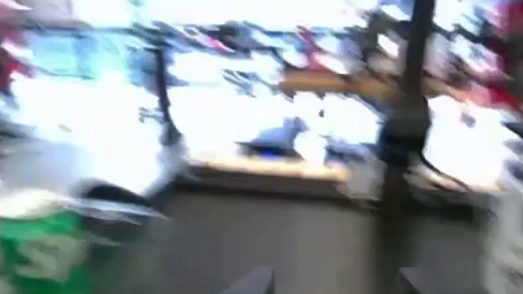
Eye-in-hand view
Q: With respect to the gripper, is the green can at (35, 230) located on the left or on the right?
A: Left
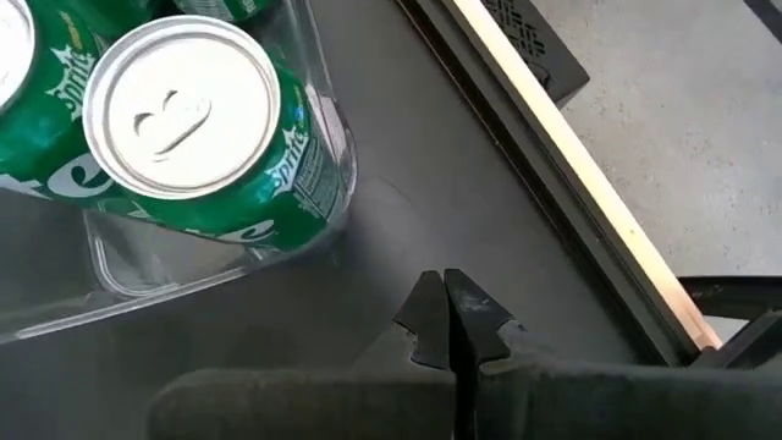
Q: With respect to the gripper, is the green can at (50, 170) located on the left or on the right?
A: Left
